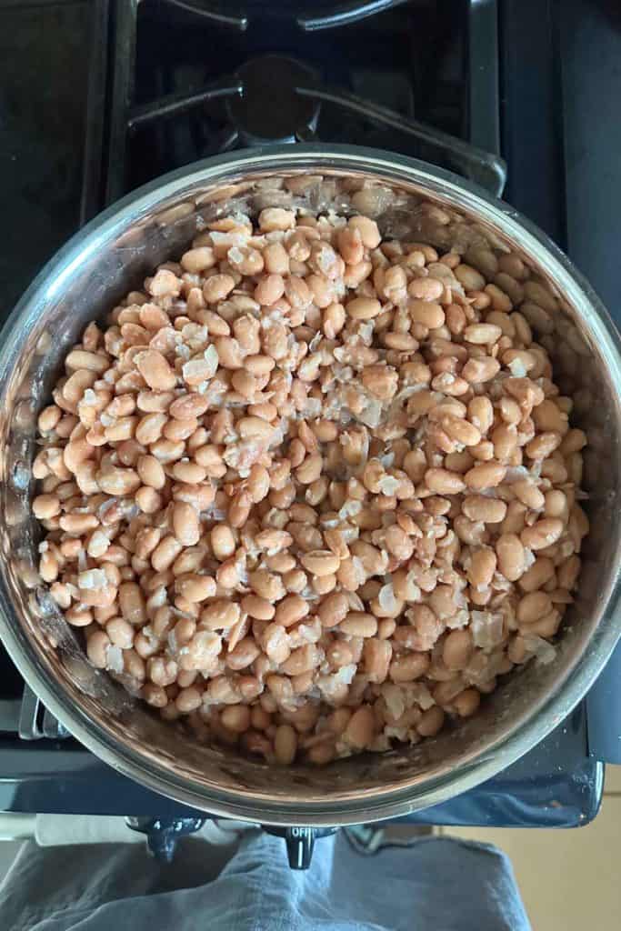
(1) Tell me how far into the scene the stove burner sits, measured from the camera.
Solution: 83.1 centimeters
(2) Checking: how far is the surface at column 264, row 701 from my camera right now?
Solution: 80.9 centimeters
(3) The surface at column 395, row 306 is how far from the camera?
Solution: 82.2 centimeters
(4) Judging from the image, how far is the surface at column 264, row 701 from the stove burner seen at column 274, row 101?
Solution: 37.2 centimeters
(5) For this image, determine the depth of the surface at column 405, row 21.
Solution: 87.7 centimeters
